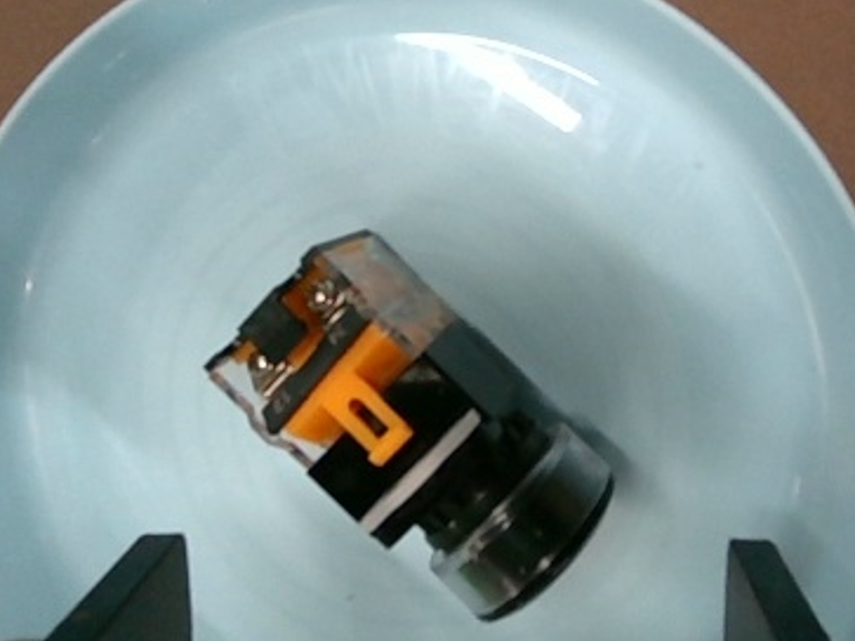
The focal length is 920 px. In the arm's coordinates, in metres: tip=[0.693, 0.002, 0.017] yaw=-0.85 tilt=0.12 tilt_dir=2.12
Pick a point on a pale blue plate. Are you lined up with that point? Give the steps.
Pale blue plate: at (476, 97)
Spot straight below the gripper: (456, 588)
Error right in the image ≈ 0.003 m
Error up in the image ≈ 0.089 m
Image right, in the arm's axes = (cos(yaw), sin(yaw)) = (cos(-0.85), sin(-0.85)) = (0.660, -0.751)
Image up, in the arm's axes = (-sin(yaw), cos(yaw)) = (0.751, 0.660)
Move = error right × image right + error up × image up = 0.003 × (0.660, -0.751) + 0.089 × (0.751, 0.660) = (0.069, 0.056) m
New position = tip + move = (0.693, 0.002) + (0.069, 0.056) = (0.762, 0.058) m
Distance to move = √(0.069² + 0.056²) = 0.089 m
Lined up (within 0.02 m)? 0.089 ≥ 0.02, so no
